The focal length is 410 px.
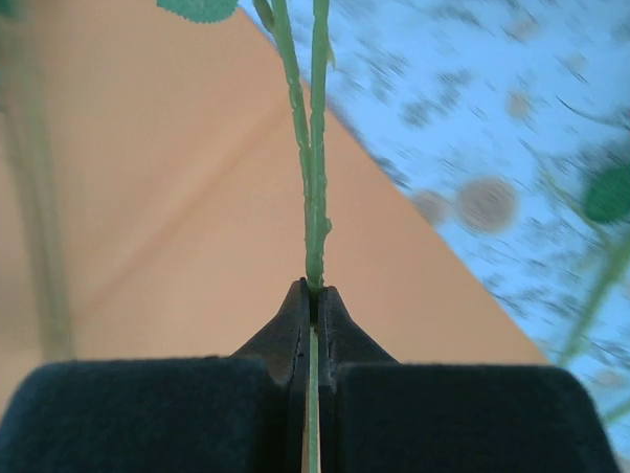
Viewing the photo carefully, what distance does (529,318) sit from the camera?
276mm

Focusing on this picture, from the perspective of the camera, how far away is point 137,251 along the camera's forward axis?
34.4 centimetres

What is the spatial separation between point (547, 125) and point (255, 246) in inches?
8.57

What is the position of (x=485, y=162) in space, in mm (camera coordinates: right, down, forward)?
(113, -49, 271)

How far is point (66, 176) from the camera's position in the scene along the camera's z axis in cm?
35.1

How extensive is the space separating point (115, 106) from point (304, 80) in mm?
156

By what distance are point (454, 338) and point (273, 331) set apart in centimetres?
22.6

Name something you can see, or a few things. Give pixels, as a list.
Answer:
- rose stem [318, 188]

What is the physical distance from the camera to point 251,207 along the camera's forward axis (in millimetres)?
315

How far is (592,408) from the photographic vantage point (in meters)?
0.032

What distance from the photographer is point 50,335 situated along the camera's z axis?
377 millimetres

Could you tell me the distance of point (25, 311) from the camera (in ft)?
1.251

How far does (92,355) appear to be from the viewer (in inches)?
14.53

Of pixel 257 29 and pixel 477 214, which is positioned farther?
pixel 257 29

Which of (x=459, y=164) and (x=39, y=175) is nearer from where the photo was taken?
(x=459, y=164)

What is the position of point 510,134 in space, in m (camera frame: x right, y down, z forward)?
(0.127, -0.067, 0.265)

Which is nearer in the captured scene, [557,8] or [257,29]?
[557,8]

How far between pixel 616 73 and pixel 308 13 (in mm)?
201
